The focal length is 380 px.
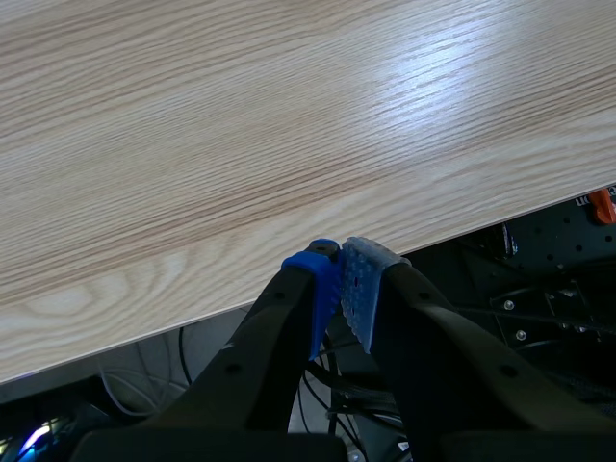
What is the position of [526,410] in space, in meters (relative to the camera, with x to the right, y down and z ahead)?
(0.032, 0.026, 0.056)

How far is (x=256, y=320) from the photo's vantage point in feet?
0.264

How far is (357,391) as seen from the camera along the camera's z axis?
37.2cm

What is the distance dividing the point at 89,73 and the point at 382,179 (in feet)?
0.566

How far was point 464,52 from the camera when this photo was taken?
188 millimetres

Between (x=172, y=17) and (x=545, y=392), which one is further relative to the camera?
(x=172, y=17)

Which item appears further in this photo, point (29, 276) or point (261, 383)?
point (29, 276)

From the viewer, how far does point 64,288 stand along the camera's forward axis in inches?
7.51

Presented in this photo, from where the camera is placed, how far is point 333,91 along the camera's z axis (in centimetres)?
19.2

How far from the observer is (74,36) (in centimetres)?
21.4

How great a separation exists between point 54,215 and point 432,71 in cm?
20.9

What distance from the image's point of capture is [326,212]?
0.183 m

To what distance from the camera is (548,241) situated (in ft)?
1.237

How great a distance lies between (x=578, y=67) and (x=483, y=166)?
68mm

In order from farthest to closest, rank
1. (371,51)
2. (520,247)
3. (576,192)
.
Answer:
(520,247) > (371,51) > (576,192)

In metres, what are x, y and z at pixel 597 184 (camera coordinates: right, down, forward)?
(0.132, -0.025, 0.172)

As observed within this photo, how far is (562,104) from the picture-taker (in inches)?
7.06

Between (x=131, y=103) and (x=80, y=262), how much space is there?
8.9 cm

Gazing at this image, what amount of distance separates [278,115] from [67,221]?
123mm

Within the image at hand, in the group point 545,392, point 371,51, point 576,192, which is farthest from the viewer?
point 371,51

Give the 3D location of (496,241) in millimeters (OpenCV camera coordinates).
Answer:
(184, 2, 374)

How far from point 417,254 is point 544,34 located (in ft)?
0.797

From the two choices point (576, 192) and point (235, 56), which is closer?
point (576, 192)
